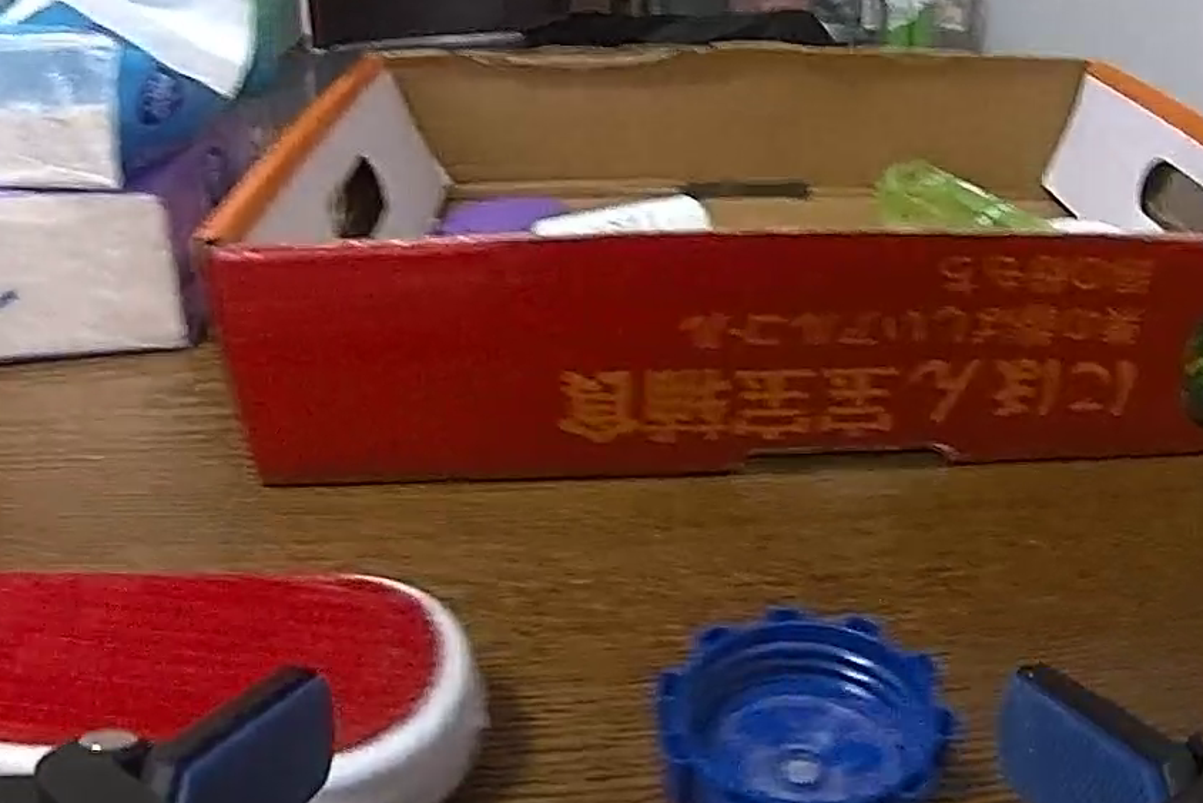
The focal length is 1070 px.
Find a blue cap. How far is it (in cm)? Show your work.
Pixel: (804, 735)
Edge pixels: (657, 722), (942, 758)
Size in pixels = √((942 − 657)² + (758 − 722)²) = 287 px
True size ≈ 5.0 cm
Depth = focal length × true size ÷ size in pixels = 1070 × 5.0 ÷ 287 = 18.6 cm
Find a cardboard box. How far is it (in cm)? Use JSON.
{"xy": [385, 348], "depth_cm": 25.4}
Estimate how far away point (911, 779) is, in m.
0.17
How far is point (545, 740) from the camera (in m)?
0.20
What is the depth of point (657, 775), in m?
0.20
